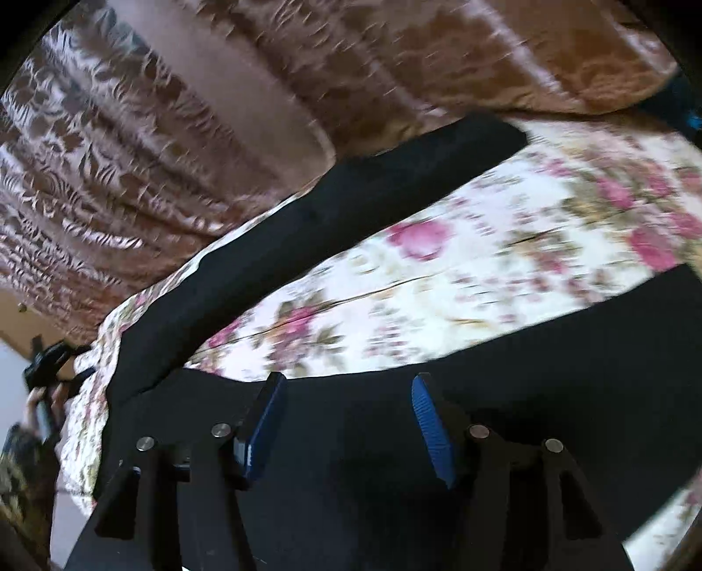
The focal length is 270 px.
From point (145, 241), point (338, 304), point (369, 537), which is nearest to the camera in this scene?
point (369, 537)

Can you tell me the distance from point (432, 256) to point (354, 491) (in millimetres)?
195

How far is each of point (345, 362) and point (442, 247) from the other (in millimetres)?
133

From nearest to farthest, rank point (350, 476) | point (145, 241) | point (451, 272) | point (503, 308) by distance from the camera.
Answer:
point (350, 476)
point (503, 308)
point (451, 272)
point (145, 241)

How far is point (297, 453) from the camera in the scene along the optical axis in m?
0.15

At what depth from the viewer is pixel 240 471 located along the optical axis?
0.06 metres

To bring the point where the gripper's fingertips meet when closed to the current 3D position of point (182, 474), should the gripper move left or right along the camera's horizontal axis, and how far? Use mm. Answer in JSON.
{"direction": "left", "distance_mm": 51}

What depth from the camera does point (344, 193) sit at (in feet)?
0.96

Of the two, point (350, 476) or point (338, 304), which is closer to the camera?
point (350, 476)

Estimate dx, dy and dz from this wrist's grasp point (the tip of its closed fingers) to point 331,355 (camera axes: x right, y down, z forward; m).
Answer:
(-0.015, 0.003, 0.086)

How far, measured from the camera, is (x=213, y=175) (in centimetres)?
39.8

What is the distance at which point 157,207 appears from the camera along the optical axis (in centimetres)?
42.8

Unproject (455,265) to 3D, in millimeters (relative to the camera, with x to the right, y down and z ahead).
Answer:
(90, -34, 215)

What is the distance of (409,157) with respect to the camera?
30.5 cm

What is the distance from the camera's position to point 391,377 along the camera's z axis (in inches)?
6.77

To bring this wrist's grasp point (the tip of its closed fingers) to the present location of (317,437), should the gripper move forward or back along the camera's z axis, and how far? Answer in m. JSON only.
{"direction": "forward", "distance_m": 0.025}

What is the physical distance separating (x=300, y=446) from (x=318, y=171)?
1.343ft

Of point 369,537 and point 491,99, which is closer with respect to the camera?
point 369,537

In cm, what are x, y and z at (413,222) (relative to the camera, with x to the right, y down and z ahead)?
(6.7, -8.7, 26.6)

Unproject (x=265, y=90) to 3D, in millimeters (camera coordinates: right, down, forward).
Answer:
(-118, -303, 278)

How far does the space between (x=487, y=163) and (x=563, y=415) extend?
0.957ft

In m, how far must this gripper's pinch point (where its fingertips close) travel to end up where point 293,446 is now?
0.07

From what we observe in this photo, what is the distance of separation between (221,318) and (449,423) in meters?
0.28

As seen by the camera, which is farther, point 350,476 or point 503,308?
point 503,308

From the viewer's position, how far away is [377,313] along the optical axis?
221 millimetres

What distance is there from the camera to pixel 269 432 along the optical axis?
0.286 ft

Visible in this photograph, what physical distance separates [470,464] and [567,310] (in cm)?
15.6
